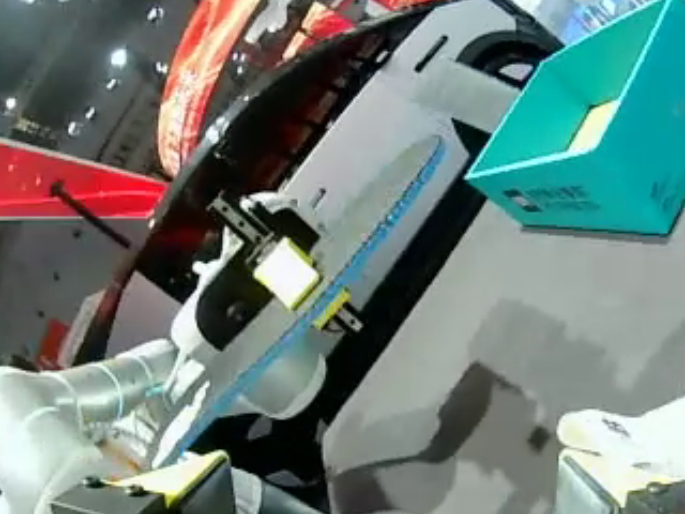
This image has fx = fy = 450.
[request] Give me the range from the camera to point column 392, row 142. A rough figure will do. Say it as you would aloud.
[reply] Two hundred sixty-six centimetres.
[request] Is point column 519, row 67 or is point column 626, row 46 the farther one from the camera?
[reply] Point column 519, row 67.
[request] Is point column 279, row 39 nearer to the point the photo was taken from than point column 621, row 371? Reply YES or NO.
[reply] NO.
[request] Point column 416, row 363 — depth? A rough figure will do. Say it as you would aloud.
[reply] Eighty-three centimetres.
